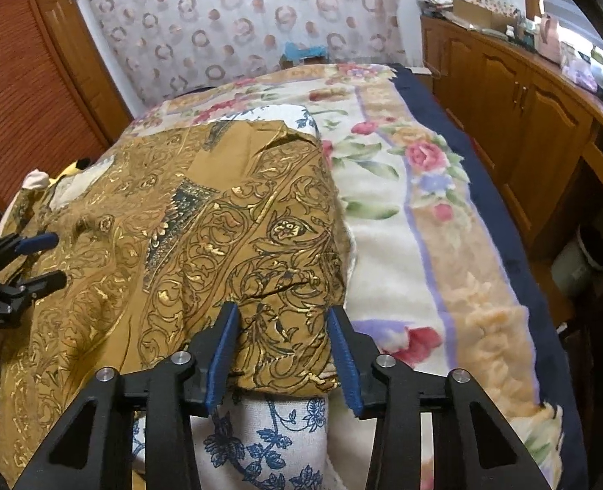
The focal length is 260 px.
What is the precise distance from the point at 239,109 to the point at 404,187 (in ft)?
2.46

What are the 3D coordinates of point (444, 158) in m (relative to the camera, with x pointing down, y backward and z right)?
(-0.213, -0.558, 0.363)

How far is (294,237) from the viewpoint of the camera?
0.14m

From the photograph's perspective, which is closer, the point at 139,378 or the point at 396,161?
the point at 139,378

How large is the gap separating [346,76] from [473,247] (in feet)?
3.10

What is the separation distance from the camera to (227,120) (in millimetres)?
244

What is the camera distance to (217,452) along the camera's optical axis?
0.284 ft

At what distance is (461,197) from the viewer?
1.577ft

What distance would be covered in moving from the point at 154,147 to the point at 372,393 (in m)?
0.31

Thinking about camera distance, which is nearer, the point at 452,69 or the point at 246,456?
the point at 246,456

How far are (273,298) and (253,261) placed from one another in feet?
0.08

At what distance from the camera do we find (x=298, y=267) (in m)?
0.13

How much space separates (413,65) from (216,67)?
1505 mm

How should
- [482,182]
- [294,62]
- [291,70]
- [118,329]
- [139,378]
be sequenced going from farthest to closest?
[294,62] → [291,70] → [482,182] → [118,329] → [139,378]

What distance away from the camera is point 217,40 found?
4.543ft

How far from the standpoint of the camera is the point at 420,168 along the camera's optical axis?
549 mm

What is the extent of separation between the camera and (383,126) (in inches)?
26.50

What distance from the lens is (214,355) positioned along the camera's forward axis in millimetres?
78

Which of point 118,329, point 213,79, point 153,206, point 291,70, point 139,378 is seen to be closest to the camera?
point 139,378

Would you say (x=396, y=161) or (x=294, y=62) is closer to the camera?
(x=396, y=161)

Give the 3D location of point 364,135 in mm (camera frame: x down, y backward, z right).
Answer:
(-297, -656, 177)

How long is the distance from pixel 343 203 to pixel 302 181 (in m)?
0.35

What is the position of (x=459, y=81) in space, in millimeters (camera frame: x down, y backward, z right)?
(-937, -1091, 948)
